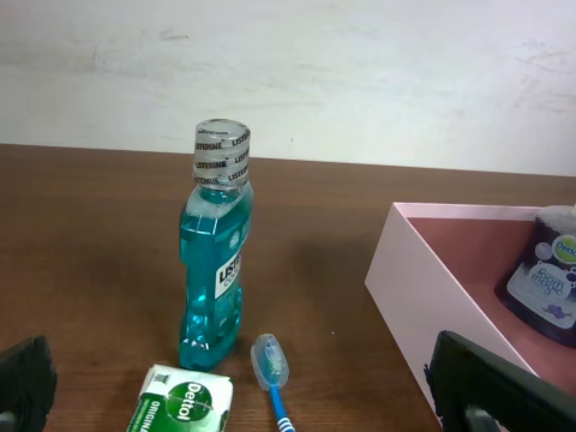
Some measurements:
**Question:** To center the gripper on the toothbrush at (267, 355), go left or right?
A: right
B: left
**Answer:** A

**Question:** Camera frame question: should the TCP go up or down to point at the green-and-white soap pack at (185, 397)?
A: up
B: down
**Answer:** B

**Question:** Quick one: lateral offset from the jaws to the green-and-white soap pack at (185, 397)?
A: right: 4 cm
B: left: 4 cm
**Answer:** B

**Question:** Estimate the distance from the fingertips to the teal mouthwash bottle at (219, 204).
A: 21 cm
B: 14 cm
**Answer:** B

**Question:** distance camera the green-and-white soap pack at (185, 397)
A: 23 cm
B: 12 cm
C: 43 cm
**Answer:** A

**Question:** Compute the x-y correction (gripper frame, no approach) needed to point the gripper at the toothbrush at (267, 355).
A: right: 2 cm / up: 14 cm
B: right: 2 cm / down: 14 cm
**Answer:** B

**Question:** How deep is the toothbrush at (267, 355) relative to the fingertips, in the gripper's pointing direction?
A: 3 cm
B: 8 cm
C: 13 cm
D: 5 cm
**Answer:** C

